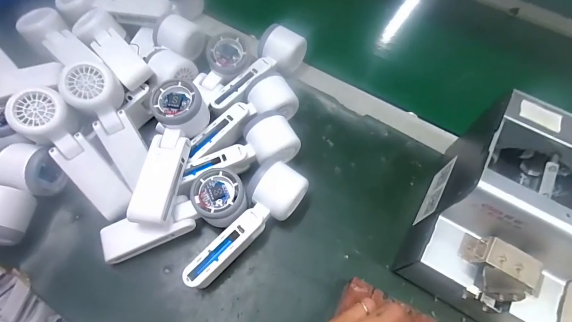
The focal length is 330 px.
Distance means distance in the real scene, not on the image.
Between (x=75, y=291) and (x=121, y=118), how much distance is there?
0.19m

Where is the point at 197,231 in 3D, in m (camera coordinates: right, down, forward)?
(-0.106, 0.084, 0.390)

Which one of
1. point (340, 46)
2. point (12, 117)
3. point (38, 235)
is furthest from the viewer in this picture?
point (340, 46)

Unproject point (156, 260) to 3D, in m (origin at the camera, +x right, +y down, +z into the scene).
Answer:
(-0.148, 0.115, 0.377)

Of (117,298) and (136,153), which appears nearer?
(117,298)

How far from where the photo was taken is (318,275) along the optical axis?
369 millimetres

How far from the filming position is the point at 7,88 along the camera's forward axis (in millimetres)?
405

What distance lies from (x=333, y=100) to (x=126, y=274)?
1.118 feet

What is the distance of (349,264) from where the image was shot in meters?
0.38

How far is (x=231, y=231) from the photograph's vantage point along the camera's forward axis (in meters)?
0.35

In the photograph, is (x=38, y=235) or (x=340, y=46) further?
(x=340, y=46)

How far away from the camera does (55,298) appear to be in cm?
34.3

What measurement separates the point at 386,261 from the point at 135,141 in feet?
1.07

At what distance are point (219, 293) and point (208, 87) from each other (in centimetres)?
26.1

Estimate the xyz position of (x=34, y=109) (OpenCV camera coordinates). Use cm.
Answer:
(-27.0, -5.5, 35.0)

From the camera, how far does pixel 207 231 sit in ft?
1.29

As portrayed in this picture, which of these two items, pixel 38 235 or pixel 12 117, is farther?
pixel 38 235

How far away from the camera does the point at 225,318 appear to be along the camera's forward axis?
349mm

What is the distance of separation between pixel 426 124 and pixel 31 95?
0.49 m

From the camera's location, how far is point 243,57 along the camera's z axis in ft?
1.45

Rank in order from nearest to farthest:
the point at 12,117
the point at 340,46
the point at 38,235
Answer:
the point at 12,117 → the point at 38,235 → the point at 340,46

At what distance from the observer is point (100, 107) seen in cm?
37.1

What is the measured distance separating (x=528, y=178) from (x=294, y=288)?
26.9cm
